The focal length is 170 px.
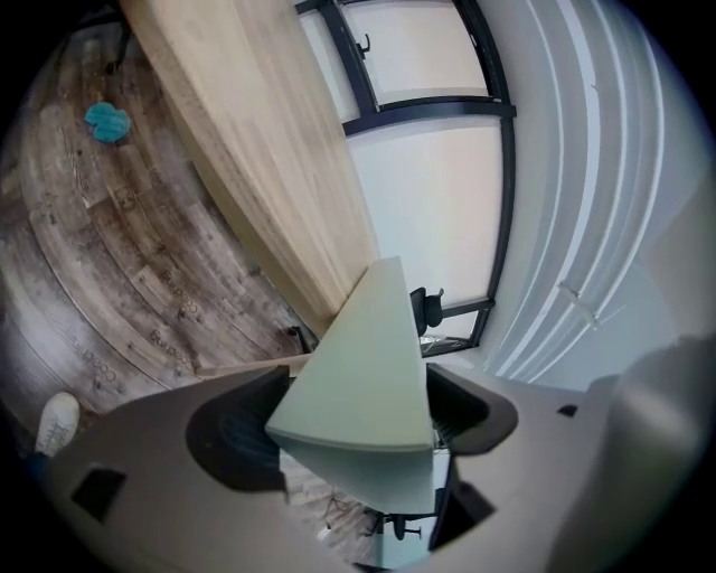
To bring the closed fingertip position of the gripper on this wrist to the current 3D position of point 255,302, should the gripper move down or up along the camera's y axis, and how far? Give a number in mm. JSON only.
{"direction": "down", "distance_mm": 46}

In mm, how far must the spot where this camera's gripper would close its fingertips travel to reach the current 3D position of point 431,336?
2136

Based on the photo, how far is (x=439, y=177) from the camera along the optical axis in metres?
0.838

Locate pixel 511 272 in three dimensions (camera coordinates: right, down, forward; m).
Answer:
(1.190, -0.097, 1.042)

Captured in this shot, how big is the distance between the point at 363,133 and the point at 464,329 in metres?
2.105

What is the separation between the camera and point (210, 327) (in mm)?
558

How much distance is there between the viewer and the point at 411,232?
107.0cm

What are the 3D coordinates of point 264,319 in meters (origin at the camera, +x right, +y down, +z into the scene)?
(-0.536, 0.199, 0.892)

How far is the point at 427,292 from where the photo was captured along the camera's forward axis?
1.410m

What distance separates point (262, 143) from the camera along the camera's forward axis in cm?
6.5

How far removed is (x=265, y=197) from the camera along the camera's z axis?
0.226ft

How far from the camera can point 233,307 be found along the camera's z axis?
0.701m

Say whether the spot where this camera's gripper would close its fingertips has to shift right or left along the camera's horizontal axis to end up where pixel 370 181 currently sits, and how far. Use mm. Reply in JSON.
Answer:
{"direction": "right", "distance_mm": 67}

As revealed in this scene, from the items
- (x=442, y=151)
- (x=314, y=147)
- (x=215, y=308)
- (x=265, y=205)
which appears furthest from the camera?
(x=442, y=151)

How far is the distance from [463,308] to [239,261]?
5.914ft

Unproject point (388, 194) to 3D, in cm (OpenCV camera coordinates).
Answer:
(18.3, -53.9, 92.4)

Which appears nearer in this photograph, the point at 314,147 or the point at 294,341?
the point at 314,147

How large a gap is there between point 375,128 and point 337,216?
85.3cm

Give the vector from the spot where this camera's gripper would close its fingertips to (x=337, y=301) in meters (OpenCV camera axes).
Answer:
(-0.025, -0.040, 0.026)

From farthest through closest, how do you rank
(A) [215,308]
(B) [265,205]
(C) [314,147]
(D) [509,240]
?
(D) [509,240] > (A) [215,308] > (C) [314,147] > (B) [265,205]

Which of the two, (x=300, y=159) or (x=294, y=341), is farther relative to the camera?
(x=294, y=341)

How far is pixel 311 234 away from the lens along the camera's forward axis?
109mm

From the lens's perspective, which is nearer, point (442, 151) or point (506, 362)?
point (442, 151)

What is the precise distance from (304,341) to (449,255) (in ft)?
3.935

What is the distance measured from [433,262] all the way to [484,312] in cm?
87.0

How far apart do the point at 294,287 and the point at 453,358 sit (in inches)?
90.22

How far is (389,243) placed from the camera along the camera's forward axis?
1130 millimetres
